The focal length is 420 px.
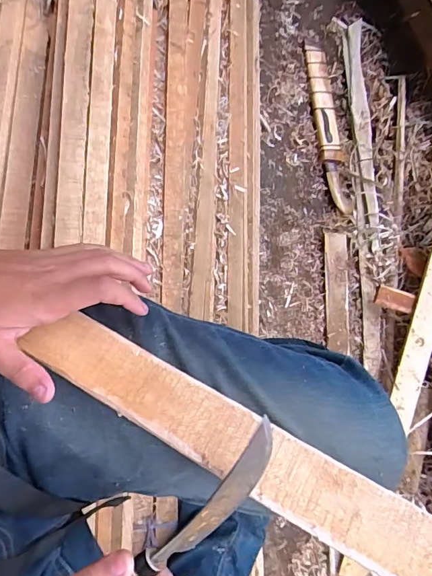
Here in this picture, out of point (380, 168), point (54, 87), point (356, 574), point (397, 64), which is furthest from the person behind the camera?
point (397, 64)

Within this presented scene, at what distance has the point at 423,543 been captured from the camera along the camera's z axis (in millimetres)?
238

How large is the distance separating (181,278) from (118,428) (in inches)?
15.33

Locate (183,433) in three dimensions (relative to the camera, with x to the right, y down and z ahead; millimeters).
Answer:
(-22, 96, 274)

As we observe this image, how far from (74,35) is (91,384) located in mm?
514

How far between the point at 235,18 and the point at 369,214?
522mm

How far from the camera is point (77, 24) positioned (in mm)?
582

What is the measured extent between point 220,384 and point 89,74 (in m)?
0.482

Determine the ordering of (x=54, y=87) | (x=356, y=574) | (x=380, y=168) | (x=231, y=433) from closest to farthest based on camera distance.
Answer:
(x=231, y=433) < (x=54, y=87) < (x=356, y=574) < (x=380, y=168)

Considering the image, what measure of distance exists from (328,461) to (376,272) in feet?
2.649

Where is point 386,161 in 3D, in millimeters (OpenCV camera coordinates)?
(431, -320, 1055)

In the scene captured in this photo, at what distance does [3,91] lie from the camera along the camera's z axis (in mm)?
606

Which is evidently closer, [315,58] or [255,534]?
[255,534]

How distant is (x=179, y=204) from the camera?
26.78 inches

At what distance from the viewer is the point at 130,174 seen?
0.596m

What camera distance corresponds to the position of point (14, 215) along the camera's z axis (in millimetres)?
577

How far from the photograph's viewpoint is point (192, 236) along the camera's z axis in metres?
0.714

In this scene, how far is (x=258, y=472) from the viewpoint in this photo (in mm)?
229

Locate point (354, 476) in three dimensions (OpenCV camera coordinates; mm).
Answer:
(86, 117, 257)

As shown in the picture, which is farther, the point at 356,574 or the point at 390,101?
the point at 390,101

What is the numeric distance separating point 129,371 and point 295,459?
12.7 centimetres

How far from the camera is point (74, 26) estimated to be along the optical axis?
581 mm

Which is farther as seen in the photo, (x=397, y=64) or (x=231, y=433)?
(x=397, y=64)
